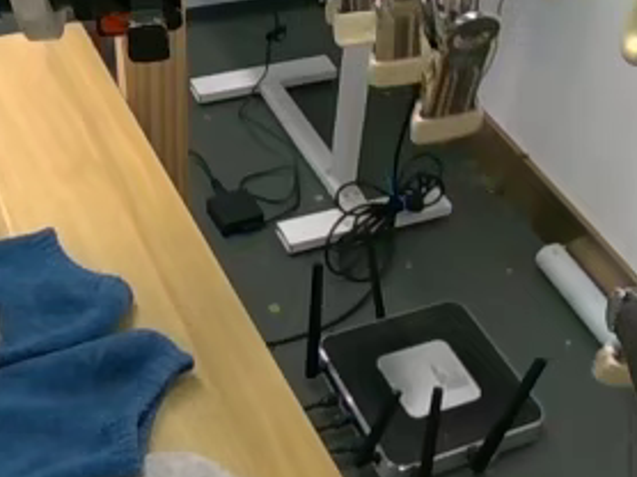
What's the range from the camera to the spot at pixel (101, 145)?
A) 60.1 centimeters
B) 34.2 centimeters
A
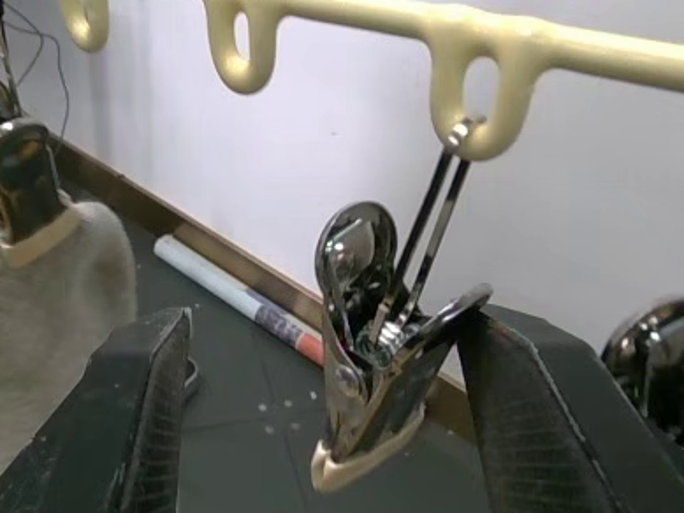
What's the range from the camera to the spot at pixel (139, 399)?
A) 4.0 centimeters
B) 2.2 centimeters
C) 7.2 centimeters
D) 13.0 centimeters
C
